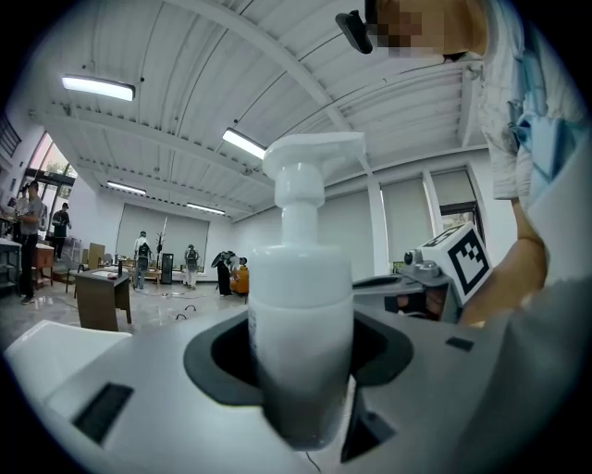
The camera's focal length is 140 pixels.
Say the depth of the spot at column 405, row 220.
2.1m

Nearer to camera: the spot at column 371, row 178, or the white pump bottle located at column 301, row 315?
the white pump bottle located at column 301, row 315

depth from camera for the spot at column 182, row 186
3.1m

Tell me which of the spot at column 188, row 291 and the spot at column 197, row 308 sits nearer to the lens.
the spot at column 197, row 308

